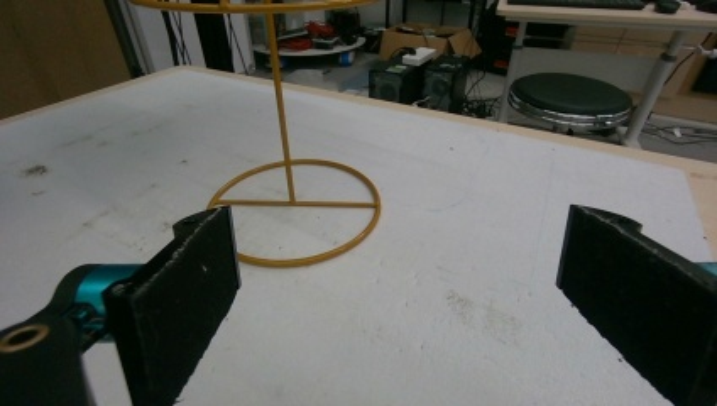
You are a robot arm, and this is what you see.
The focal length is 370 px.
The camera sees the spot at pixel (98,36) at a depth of 1.80 m.
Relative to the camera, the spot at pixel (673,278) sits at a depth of 0.06 m.
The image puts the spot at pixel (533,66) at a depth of 1.65 m.
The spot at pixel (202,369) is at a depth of 0.21 m.
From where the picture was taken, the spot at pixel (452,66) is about 1.71 m away.
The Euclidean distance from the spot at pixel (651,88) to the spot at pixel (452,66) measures 0.82 m.
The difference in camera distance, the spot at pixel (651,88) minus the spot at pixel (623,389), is 1.31 m.
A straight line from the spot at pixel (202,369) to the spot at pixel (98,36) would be 2.18 m long.
